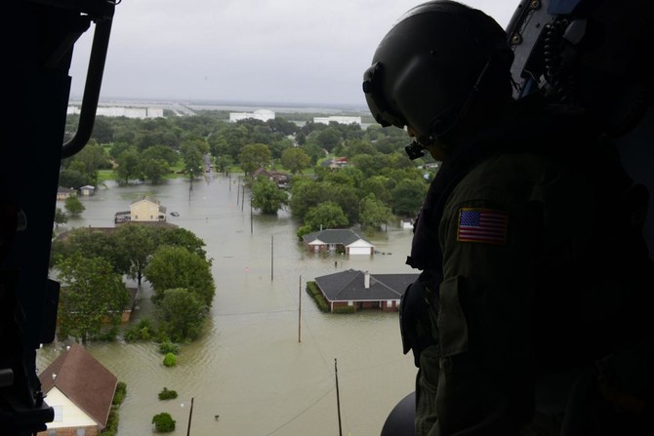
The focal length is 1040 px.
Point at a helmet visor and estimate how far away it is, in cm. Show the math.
Location: (379, 98)
Endpoints: (368, 68), (389, 125)
Span in pixels = √((389 − 368)² + (125 − 68)²) = 61 px
Real span ≈ 11.7 cm
Distance from the camera = focal length × real span / span in pixels = 1040 × 11.7 / 61 = 199.5 cm
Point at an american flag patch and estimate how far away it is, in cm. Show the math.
Location: (482, 225)
Endpoints: (459, 223), (506, 227)
Span in pixels = √((506 − 459)² + (227 − 223)²) = 47 px
Real span ≈ 8.4 cm
Distance from the camera = focal length × real span / span in pixels = 1040 × 8.4 / 47 = 185.9 cm
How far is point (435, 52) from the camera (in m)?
1.951
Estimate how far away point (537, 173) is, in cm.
187.9
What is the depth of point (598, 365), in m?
1.901
